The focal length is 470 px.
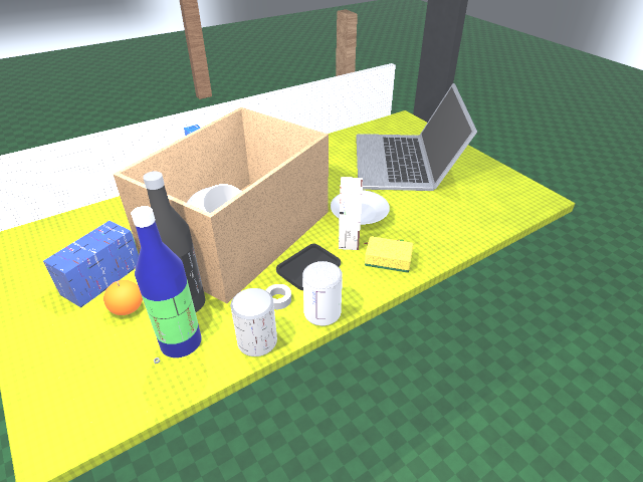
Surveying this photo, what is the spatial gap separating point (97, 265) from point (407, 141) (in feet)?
3.159

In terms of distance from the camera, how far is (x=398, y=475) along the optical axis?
147.7 cm

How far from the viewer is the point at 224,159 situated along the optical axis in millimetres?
1193

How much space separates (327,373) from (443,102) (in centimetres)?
103.7

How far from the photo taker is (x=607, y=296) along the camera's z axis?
2.062 m

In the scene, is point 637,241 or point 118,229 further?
point 637,241

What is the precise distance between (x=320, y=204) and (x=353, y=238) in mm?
143

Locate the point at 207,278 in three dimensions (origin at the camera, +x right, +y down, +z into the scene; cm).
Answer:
(-22.9, 7.5, 96.2)

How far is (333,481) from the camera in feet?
4.810

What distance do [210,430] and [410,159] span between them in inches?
43.43

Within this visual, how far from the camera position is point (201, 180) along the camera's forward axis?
45.28 inches

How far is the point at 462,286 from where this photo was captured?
6.939 feet

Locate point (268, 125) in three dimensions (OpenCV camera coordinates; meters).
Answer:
(-0.128, -0.283, 1.156)

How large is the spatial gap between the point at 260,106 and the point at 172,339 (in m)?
0.863

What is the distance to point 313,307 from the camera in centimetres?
89.6

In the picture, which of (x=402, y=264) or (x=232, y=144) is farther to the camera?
(x=232, y=144)

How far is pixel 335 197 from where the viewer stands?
122.9cm

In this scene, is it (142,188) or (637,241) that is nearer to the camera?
(142,188)

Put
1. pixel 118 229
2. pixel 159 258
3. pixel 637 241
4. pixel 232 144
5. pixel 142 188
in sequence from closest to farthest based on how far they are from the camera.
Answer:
pixel 159 258 → pixel 142 188 → pixel 118 229 → pixel 232 144 → pixel 637 241

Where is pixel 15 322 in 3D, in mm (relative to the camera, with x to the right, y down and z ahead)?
(-593, 158, 939)

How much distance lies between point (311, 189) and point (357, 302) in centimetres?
29.5

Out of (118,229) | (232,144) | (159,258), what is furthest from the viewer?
(232,144)

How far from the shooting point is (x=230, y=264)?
0.936 meters
